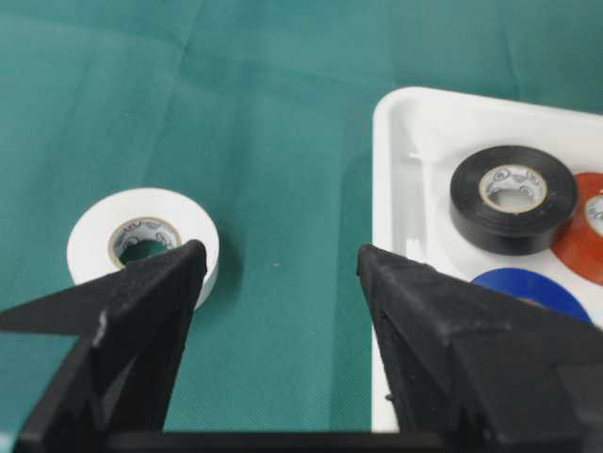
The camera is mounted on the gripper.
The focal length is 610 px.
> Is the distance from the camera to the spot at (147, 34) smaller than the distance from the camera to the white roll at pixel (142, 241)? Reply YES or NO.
NO
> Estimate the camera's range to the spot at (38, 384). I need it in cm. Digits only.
7.8
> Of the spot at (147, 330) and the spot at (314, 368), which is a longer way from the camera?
spot at (314, 368)
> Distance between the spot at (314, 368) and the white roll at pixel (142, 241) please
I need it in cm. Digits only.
11.7
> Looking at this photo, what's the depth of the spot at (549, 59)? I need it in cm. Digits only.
48.7
